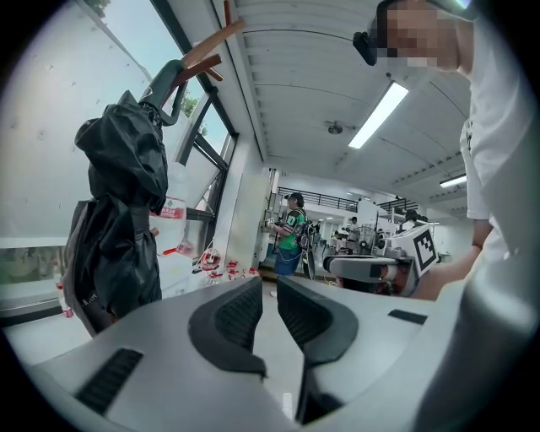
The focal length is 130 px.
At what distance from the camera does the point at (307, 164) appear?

123.4 in.

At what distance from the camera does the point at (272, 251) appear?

129.3 in.

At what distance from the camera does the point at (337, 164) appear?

109.7 in.

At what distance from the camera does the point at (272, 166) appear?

124.1 in.

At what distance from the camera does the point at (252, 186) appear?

71.6 in.

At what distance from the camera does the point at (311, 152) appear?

101.9 in.

